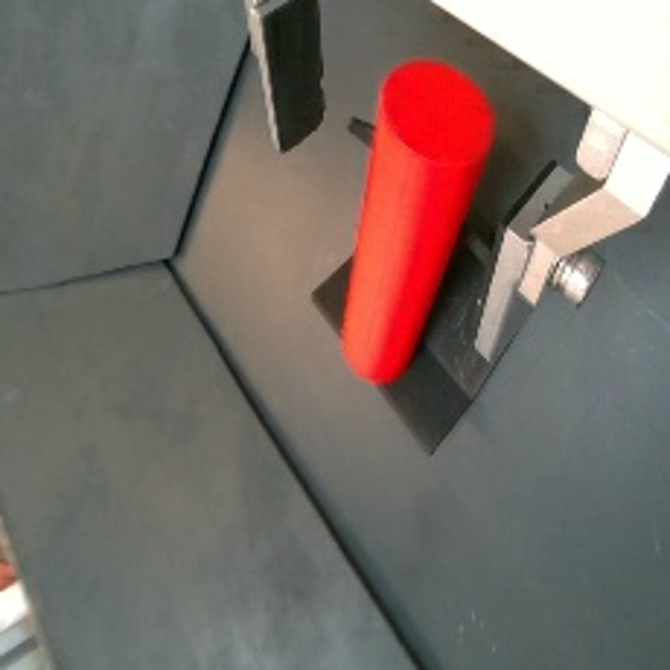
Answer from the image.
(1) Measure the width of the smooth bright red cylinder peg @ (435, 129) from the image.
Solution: 4.5 centimetres
